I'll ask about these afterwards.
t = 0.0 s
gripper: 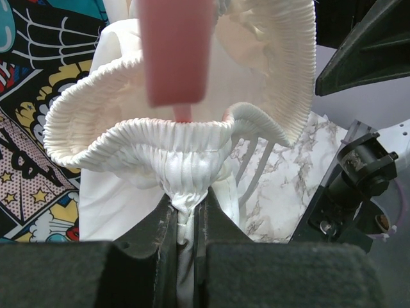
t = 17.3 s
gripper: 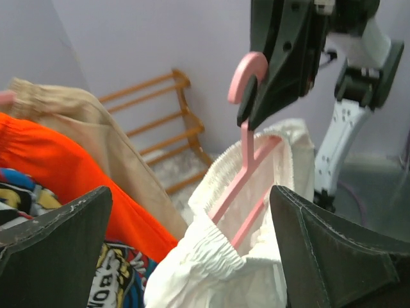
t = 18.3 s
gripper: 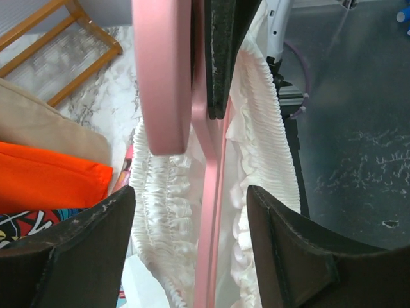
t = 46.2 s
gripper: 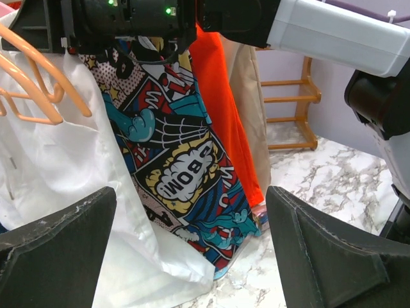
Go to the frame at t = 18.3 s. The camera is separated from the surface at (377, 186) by 19.6 in.
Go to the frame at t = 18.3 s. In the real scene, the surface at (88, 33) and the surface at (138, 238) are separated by 27.5 in, point to point.
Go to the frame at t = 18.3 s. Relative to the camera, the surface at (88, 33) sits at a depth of 27.5 in.
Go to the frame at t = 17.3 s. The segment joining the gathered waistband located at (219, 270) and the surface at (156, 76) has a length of 31.4 in.
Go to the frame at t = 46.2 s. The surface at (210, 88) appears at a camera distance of 19.1 in.
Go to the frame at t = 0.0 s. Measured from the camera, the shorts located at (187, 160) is 4.2 in away.
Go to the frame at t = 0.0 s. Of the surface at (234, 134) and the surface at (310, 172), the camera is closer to the surface at (234, 134).
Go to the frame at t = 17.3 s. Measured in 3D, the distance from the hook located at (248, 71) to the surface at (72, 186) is 13.5 in.
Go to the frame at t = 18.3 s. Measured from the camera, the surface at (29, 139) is 14.6 in away.
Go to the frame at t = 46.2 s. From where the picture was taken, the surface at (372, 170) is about 30.0 in away.
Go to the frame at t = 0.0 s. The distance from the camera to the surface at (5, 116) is 12.5 in.
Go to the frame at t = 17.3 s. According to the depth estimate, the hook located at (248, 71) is 9.1 in from the camera.
